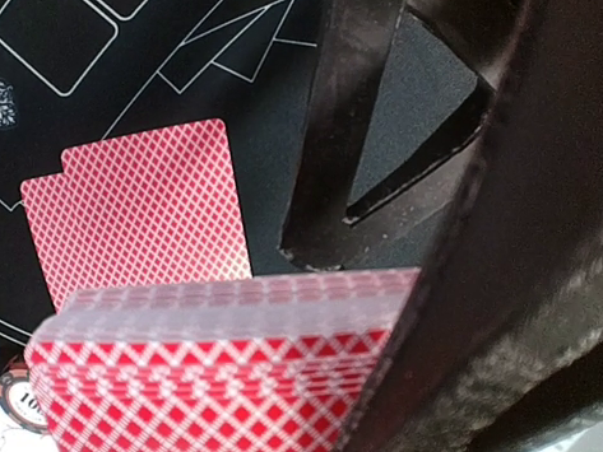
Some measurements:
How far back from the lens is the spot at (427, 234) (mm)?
179mm.

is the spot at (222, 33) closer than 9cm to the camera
No.

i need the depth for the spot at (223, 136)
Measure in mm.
150mm.

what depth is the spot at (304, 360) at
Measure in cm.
4.7cm.

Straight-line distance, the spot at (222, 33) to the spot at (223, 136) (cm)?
3.7cm.

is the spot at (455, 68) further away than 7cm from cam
Yes.

